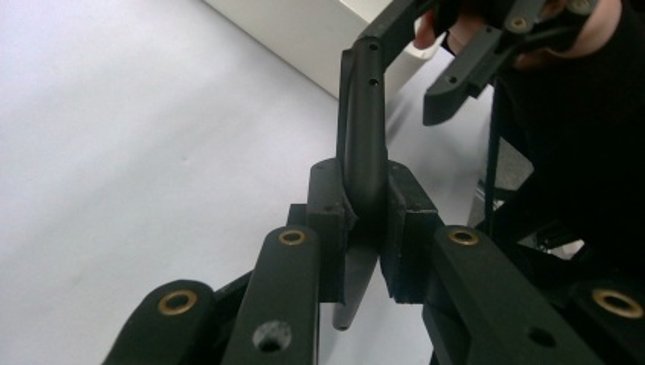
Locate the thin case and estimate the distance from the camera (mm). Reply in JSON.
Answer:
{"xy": [364, 130], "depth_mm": 97}

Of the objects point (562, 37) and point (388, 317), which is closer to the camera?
point (562, 37)

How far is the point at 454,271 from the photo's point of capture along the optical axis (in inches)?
2.45

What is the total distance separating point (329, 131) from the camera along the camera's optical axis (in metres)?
0.33

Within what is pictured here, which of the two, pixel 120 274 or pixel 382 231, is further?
pixel 120 274

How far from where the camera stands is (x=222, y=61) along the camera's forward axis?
317 mm

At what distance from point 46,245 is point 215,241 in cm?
9.8

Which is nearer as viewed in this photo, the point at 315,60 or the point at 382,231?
the point at 382,231

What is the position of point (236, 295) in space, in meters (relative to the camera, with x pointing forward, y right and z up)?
(0.069, -0.018, -0.024)

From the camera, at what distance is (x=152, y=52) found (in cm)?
29.0

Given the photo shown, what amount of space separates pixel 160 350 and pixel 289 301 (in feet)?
0.07

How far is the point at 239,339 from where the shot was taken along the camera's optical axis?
0.05 metres

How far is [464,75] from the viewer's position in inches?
5.11

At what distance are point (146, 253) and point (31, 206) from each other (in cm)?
7.3

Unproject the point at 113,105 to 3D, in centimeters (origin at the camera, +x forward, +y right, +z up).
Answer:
(25.3, -16.2, 6.0)

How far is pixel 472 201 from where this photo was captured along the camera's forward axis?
0.37m

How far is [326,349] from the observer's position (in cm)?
23.4

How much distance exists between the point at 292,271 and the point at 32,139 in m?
0.25
